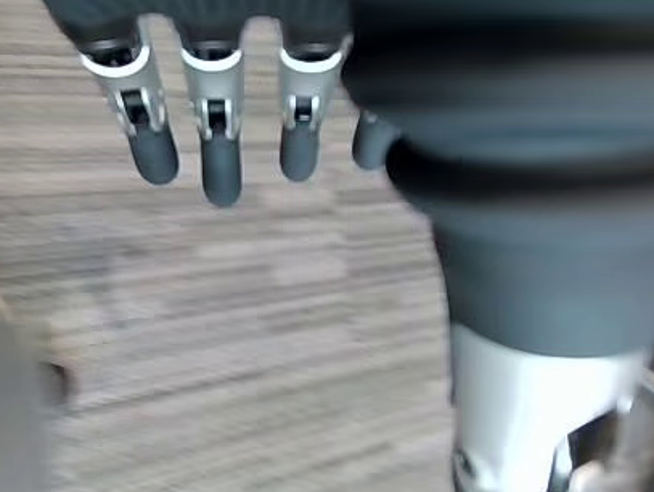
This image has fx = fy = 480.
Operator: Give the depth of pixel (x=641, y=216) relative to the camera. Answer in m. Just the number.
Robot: 0.055
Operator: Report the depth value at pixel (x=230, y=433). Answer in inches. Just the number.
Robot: 22.6
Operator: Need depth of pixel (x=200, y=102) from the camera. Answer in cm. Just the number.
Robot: 14.1
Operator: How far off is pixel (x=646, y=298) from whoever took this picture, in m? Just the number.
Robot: 0.061
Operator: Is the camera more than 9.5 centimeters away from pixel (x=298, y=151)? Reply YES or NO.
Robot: YES
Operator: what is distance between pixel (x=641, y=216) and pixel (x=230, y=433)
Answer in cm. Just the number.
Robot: 58.9
